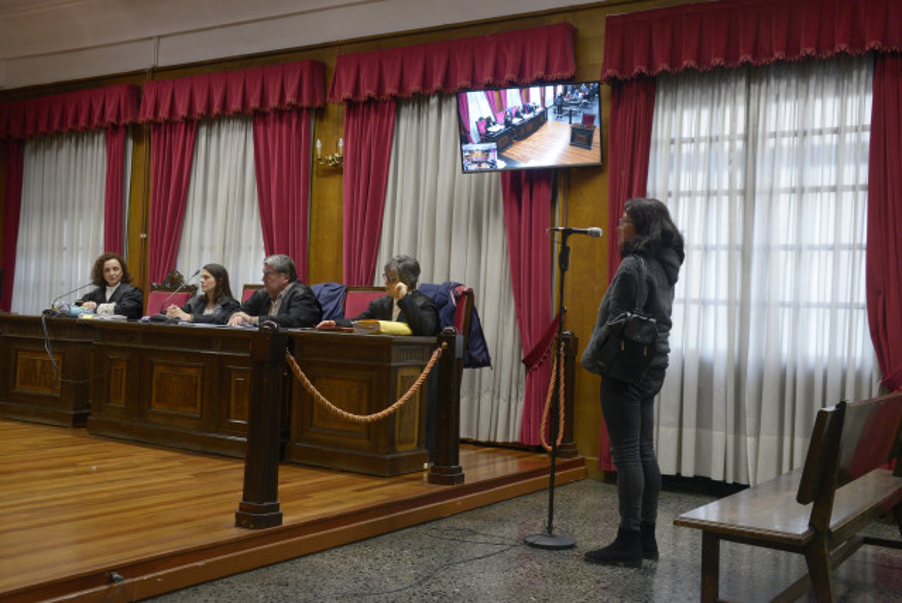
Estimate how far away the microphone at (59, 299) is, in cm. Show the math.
Opposite edges: (50, 314), (89, 282)
Actual size across the line of sight ~ 35.3 cm
Apparent size = sqrt((89 - 50)**2 + (314 - 282)**2) = 50 px
Focal length ~ 890 px
Distance = focal length * actual size / apparent size = 890 * 35.3 / 50 = 628.3 cm
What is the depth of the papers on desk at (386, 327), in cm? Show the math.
Opposite edges: (352, 325), (411, 329)
Actual size across the line of sight ~ 31.6 cm
Apparent size = sqrt((411 - 352)**2 + (329 - 325)**2) = 59 px
Distance = focal length * actual size / apparent size = 890 * 31.6 / 59 = 476.7 cm
